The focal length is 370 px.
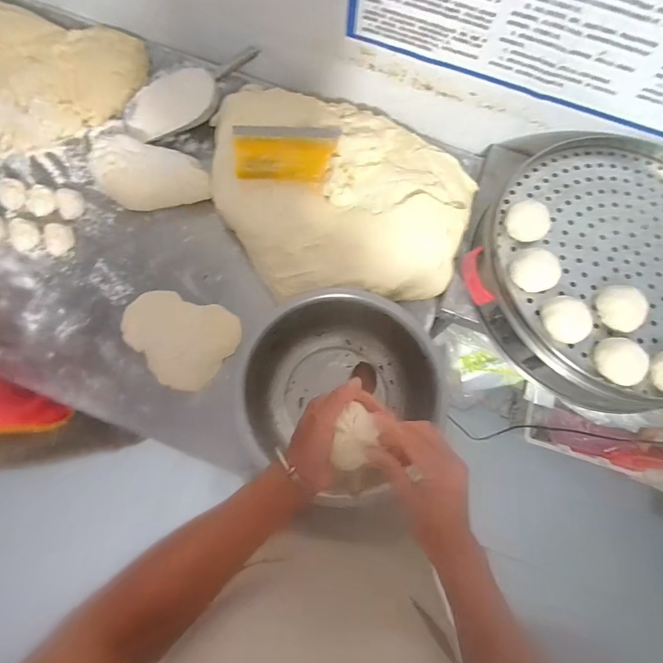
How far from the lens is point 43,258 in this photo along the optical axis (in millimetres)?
696

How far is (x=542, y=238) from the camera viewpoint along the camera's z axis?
627 mm

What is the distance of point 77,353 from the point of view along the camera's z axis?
65.1cm

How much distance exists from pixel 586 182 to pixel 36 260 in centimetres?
101.8

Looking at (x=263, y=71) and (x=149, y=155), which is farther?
(x=263, y=71)

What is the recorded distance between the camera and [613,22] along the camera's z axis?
0.553 metres

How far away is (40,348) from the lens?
0.643 metres

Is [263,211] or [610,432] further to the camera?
[610,432]

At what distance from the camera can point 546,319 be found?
587 millimetres

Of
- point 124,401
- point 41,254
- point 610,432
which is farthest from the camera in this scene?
point 610,432

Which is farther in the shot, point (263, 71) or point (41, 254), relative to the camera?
point (263, 71)

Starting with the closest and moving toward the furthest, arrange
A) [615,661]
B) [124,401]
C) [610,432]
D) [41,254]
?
[124,401] → [41,254] → [610,432] → [615,661]

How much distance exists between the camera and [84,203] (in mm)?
723

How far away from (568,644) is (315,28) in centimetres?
218.6

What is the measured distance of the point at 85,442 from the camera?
0.872m

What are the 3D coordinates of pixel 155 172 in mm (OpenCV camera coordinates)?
(-341, -308, 722)

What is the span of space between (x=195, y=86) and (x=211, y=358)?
0.578 meters

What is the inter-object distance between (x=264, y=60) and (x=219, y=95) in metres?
0.479

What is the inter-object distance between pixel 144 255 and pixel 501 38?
737 millimetres

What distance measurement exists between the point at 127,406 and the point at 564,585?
1.599 m

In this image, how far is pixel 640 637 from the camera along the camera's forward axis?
4.075 ft

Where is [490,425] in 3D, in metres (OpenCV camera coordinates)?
(0.582, 0.343, 1.366)

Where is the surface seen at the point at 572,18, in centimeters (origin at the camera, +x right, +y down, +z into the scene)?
(36.6, -47.5, 56.6)
